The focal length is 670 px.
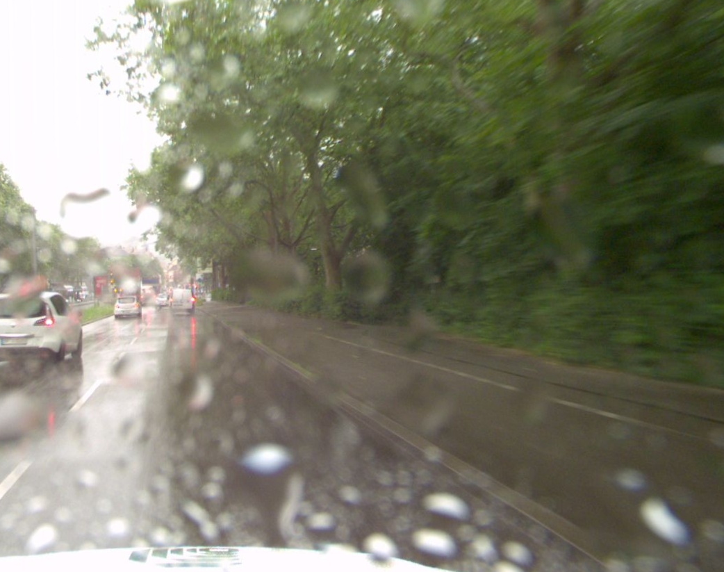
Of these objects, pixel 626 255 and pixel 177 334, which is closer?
pixel 626 255

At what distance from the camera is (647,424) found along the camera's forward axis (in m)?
7.35

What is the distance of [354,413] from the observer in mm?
8721

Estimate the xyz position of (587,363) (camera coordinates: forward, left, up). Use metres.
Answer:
(11.77, -3.23, -1.18)

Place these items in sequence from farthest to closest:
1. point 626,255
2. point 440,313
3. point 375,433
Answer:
point 440,313
point 626,255
point 375,433

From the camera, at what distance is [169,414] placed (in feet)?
26.8

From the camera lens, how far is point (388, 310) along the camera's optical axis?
107ft

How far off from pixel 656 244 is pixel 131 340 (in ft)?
114

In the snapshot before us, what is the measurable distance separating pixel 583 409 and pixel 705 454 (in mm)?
1944

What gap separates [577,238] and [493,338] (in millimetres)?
5067

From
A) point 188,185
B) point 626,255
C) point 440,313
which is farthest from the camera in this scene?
point 188,185

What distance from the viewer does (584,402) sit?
864 centimetres

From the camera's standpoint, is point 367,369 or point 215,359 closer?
point 367,369

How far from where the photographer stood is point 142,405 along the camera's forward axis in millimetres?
9000

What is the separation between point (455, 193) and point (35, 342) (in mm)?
10783

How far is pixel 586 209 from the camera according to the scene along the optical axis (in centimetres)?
1055

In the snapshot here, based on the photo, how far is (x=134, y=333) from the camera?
4174 centimetres

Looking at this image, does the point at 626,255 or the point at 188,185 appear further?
the point at 188,185

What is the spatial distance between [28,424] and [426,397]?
772 cm

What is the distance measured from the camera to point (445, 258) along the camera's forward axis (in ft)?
70.1

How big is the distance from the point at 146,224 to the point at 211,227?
395 inches

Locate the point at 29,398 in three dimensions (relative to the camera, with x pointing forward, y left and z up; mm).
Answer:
(11928, 6445, -2179)

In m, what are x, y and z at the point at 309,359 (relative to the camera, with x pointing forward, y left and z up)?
(14.63, 1.24, -1.55)
